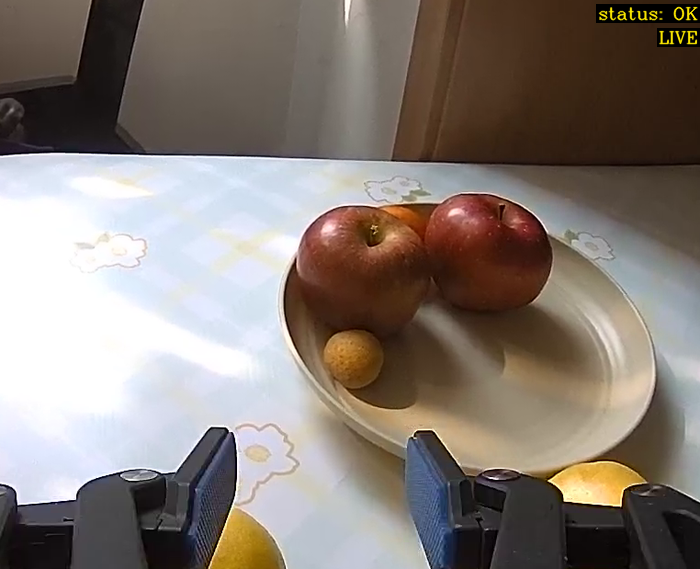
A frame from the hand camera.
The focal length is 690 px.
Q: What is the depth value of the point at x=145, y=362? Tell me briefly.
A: It's 0.327 metres away.
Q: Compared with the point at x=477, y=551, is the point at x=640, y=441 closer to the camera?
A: no
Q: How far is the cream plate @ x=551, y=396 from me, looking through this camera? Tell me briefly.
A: 0.339 metres, roughly.
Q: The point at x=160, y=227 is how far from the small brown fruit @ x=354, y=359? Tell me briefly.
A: Around 0.169 metres.
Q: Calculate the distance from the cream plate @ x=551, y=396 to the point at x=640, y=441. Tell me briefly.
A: 0.054 metres or so.
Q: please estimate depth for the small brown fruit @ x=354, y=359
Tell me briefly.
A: The depth is 0.315 metres.
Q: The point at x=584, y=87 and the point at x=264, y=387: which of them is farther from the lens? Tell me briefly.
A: Probably the point at x=584, y=87.
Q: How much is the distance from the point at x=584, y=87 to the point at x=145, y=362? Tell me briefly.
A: Best guess: 0.427 metres.
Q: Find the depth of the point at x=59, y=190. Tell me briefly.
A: 0.432 metres, roughly.
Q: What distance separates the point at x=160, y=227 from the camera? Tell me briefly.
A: That's 0.414 metres.
